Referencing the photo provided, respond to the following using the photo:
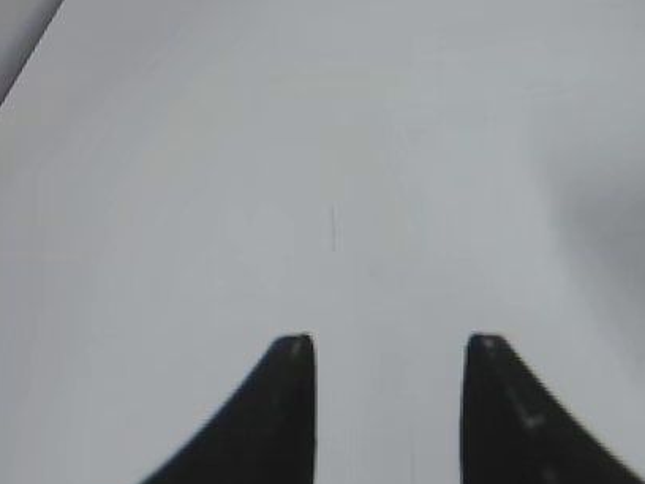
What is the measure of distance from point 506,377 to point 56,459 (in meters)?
0.32

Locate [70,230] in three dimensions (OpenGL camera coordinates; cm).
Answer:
(-14.8, 0.8, -47.3)

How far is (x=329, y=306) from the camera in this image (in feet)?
1.42

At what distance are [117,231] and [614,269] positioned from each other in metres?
0.30

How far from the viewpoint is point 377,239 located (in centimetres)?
46.4

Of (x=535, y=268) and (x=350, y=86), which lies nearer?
(x=535, y=268)

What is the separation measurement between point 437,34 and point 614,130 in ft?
0.54

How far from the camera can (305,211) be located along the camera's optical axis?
480mm

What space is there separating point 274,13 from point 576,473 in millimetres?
590

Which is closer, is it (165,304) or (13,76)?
(165,304)

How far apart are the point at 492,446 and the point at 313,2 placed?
1.931 ft

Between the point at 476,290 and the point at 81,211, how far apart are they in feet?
0.79

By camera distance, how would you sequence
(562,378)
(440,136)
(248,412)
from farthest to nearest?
(440,136), (562,378), (248,412)

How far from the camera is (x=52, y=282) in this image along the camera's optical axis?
1.466 feet

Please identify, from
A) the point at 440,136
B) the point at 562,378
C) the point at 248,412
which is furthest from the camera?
the point at 440,136

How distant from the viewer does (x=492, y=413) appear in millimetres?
95

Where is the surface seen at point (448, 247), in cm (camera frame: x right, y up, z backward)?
(7.5, -0.3, -46.1)

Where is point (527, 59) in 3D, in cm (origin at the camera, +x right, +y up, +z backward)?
(15.8, 14.1, -58.4)

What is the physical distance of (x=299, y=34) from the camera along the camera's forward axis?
609mm

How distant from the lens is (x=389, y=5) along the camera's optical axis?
2.084ft

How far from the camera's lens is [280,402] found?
9.6cm

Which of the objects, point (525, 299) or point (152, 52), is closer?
point (525, 299)

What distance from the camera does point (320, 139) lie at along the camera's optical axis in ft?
1.72
